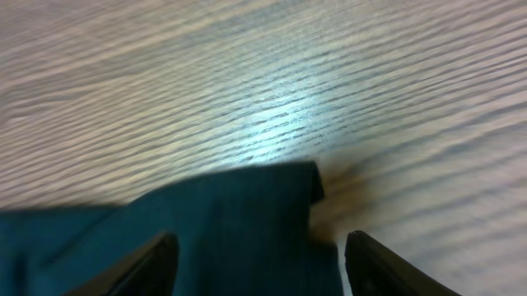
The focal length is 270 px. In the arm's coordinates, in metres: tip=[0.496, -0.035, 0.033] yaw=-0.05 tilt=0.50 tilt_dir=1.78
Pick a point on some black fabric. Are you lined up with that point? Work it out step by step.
Black fabric: pixel (235, 212)
Where the gripper would land: (272, 220)
Error right in the picture ≈ -0.019 m
Error up in the picture ≈ 0.003 m
Picture right, in the arm's axes = (cos(yaw), sin(yaw)) = (cos(-0.05), sin(-0.05)) = (0.999, -0.050)
Picture up, in the arm's axes = (-sin(yaw), cos(yaw)) = (0.050, 0.999)
Move = error right × picture right + error up × picture up = -0.019 × (0.999, -0.050) + 0.003 × (0.050, 0.999) = (-0.019, 0.004) m
Target = tip + move = (0.496, -0.035) + (-0.019, 0.004) = (0.477, -0.031) m
Distance to move = √((-0.019)² + 0.004²) = 0.019 m
Lined up (within 0.02 m)? 0.019 < 0.02, so yes
